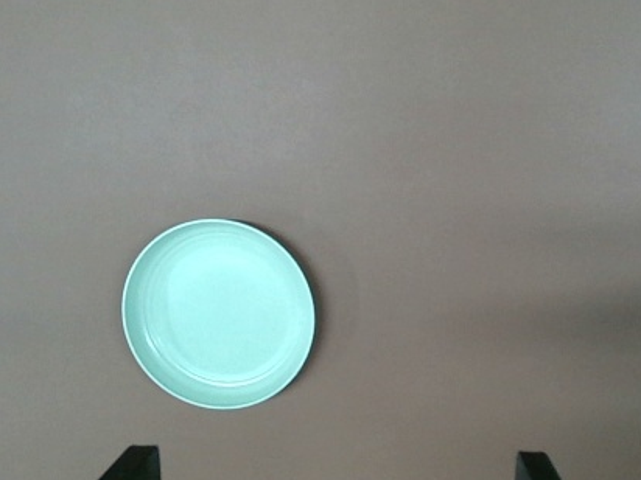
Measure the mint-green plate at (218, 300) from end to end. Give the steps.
Real span ≈ 19.8 cm
Opposite edges: (123, 313), (315, 313)
Apparent span = 315 - 123 = 192 px
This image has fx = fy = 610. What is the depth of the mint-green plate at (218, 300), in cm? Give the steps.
Depth = focal length × real span / apparent span = 610 × 19.8 / 192 = 62.9 cm
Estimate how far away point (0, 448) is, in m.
0.67
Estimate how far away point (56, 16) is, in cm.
59.9
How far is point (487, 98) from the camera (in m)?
0.59
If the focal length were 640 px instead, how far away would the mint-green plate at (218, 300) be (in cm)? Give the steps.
Depth = focal length × real span / apparent span = 640 × 19.8 / 192 = 66.0 cm
